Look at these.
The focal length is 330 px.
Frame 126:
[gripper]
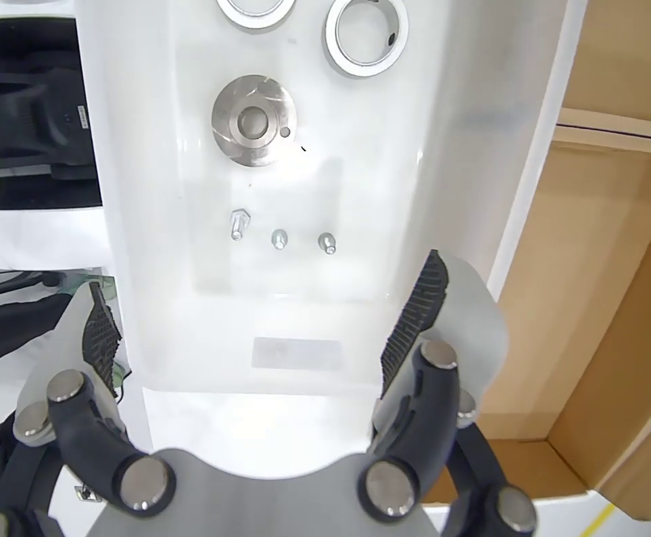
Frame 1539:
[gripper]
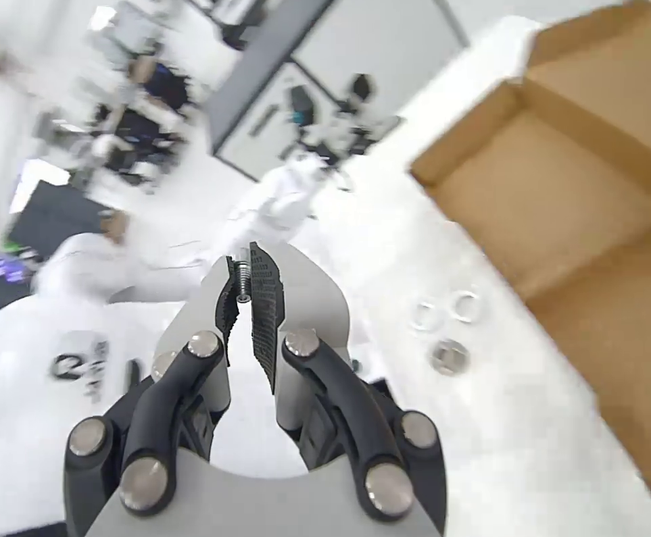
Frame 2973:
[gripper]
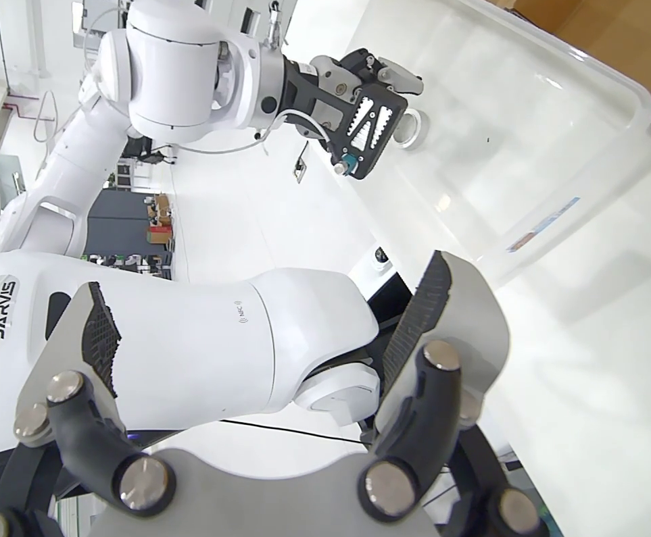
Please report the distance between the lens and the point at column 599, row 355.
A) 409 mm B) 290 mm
B
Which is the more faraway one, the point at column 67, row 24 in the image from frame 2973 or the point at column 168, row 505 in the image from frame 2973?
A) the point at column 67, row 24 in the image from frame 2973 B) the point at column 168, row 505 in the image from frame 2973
A
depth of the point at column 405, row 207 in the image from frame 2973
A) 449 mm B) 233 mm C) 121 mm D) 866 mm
A
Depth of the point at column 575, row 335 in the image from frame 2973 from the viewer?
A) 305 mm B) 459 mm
A
